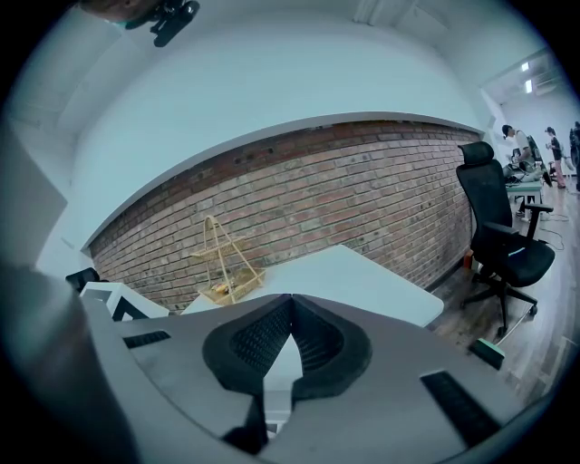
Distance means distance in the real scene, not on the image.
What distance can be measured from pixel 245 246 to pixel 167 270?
637 millimetres

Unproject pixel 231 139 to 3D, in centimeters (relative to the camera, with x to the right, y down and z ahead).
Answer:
(-28.9, -43.4, 56.7)

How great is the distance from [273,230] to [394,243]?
78.3 centimetres

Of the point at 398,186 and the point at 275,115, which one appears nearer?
the point at 275,115

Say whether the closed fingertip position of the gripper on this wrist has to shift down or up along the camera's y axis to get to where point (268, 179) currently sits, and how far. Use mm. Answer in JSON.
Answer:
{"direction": "up", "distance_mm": 318}

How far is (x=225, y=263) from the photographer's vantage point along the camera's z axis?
0.752 metres

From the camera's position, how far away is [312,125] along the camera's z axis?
63.6cm

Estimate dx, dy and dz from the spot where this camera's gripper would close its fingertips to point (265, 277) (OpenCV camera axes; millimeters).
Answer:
(-118, 182, 523)

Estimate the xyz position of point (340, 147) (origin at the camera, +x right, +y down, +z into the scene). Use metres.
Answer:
(0.287, -0.476, 0.710)

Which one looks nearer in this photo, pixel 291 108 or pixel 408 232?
pixel 291 108

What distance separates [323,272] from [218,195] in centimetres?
67.6

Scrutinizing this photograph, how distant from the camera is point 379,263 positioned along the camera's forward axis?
2.574 ft

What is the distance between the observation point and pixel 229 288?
0.423m

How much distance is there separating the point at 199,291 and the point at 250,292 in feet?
0.792

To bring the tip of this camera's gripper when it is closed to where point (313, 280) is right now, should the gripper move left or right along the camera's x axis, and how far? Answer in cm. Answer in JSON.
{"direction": "right", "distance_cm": 8.7}

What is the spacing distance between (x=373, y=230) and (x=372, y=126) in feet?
2.244

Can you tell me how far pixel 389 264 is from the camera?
78.9 centimetres

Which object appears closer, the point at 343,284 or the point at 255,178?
the point at 343,284

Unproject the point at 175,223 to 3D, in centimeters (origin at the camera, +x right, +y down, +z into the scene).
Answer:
(-73.6, -3.3, 72.2)

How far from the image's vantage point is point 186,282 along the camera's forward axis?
0.757 metres

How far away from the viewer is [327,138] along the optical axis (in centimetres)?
70.3

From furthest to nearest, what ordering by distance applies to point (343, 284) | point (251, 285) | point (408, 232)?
point (408, 232) → point (251, 285) → point (343, 284)

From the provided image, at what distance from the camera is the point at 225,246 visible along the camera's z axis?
0.472 meters

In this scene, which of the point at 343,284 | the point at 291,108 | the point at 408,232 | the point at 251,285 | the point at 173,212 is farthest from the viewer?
the point at 408,232

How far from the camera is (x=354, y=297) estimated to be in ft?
1.039

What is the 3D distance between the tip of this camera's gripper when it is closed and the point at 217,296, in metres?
0.510

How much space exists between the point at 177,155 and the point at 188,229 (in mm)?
435
